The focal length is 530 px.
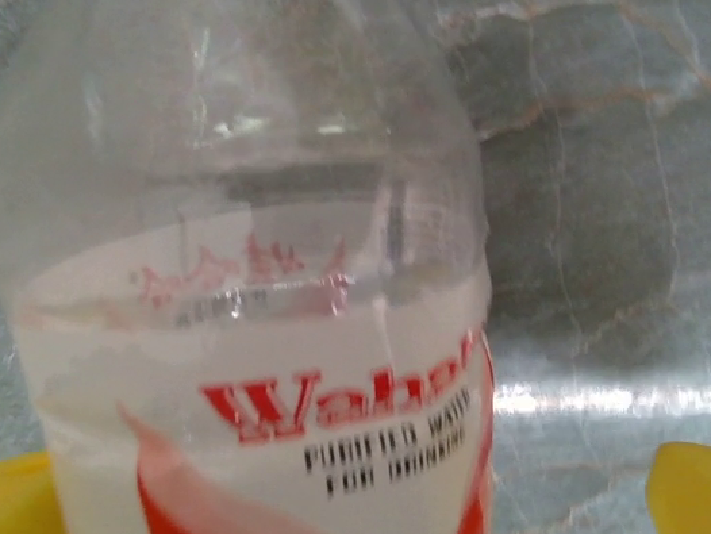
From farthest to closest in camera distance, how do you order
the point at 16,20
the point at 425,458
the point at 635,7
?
the point at 16,20 > the point at 635,7 > the point at 425,458

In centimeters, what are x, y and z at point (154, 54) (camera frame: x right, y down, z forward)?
(-4.0, -4.3, 10.8)

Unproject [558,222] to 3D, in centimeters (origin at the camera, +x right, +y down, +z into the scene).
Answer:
(4.0, -0.9, 10.4)

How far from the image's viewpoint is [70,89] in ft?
0.372

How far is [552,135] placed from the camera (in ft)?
0.326

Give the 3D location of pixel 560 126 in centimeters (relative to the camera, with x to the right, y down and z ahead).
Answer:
(3.9, -2.7, 9.9)

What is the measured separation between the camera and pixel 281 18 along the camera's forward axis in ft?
0.335

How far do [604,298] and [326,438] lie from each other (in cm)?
7.3

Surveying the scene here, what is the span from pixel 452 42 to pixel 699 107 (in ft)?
0.153

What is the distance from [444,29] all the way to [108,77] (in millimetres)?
69

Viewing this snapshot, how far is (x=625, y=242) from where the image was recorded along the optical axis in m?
0.103

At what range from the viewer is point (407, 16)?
0.098 meters

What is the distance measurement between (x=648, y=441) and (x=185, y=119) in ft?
0.396

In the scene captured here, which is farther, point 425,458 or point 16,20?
point 16,20

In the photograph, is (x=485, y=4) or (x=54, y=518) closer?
(x=54, y=518)

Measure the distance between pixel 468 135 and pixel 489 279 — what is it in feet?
0.097

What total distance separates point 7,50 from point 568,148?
0.116 metres

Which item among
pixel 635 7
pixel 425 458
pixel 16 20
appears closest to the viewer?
pixel 425 458

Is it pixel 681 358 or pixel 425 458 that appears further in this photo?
pixel 681 358

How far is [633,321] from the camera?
0.107 m

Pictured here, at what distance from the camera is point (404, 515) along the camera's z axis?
2.43 inches

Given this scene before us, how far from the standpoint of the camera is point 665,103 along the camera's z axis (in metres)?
0.094

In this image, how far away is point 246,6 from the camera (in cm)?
10.3
